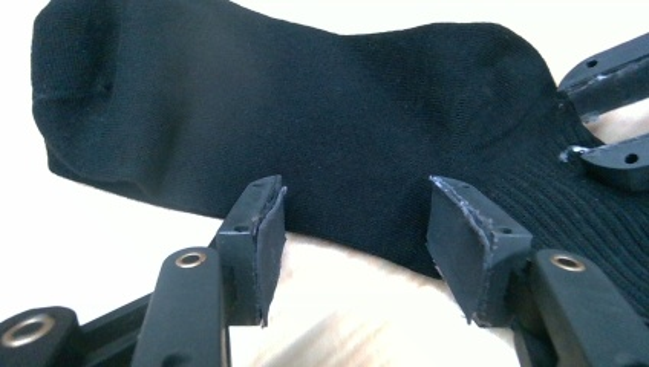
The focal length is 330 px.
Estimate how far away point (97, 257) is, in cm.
10.7
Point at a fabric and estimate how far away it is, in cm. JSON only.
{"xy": [201, 95], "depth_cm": 11.4}
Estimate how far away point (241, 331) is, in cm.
10.0
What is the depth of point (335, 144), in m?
0.106
